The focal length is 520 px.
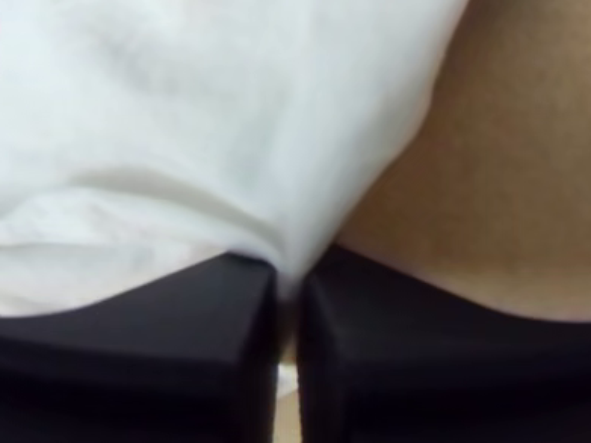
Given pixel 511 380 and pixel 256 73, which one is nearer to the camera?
pixel 511 380

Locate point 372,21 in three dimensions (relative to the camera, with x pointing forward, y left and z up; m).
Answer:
(0.086, -0.014, 0.035)

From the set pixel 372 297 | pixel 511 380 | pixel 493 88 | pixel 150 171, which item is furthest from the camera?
pixel 150 171

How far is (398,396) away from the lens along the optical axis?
0.04 metres

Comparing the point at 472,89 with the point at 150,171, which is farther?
the point at 150,171

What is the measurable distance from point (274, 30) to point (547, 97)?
0.06 meters

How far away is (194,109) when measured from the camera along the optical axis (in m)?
0.11

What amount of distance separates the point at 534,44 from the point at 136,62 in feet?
0.28

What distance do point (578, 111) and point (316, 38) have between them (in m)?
0.05

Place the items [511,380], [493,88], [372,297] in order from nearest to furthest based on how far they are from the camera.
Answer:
[511,380]
[372,297]
[493,88]

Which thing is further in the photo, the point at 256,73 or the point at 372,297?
the point at 256,73

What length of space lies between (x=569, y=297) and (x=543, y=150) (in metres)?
0.03

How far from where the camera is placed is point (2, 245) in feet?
0.49

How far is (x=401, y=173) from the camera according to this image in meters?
0.10

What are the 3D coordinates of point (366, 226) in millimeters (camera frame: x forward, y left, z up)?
(112, -15, -1)

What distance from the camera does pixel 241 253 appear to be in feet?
0.32

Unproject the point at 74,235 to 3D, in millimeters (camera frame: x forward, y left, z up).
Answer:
(133, 60, -6)

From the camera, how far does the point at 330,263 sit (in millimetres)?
88

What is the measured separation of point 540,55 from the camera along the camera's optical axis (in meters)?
0.09

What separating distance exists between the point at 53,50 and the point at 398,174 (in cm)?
9.1

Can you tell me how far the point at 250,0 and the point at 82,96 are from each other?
52 millimetres

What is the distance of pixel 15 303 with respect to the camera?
150mm

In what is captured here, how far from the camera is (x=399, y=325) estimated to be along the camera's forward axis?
5.6cm
